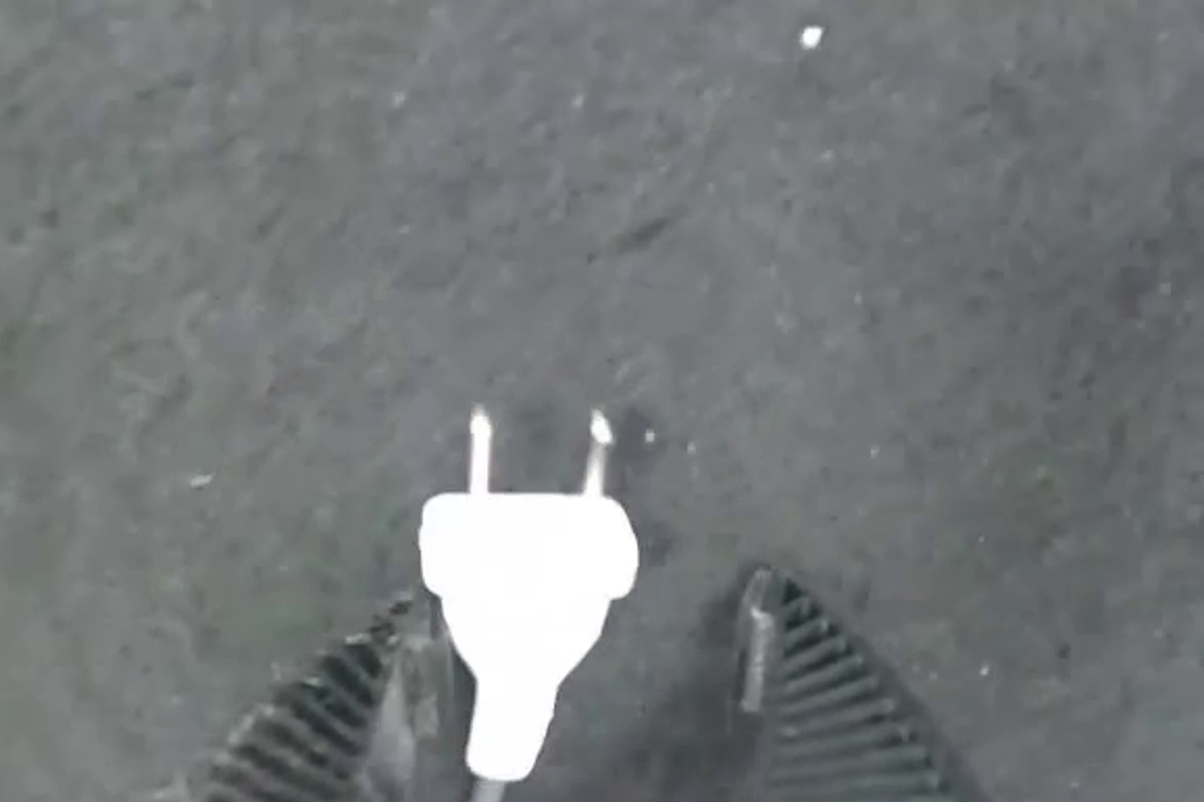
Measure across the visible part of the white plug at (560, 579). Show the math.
Physical size ≈ 2.4 cm
Edge pixels: (443, 607), (636, 562)
Apparent size = √((636 - 443)² + (607 - 562)²) = 198 px
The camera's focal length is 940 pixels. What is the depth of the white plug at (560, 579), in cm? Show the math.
Depth = focal length · physical size / apparent size = 940 · 2.4 / 198 = 11.4 cm
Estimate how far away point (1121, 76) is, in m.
0.101
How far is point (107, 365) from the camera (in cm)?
10.7
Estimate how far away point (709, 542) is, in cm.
11.9
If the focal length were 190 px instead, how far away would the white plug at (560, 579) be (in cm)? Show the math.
Depth = focal length · physical size / apparent size = 190 · 2.4 / 198 = 2.3 cm
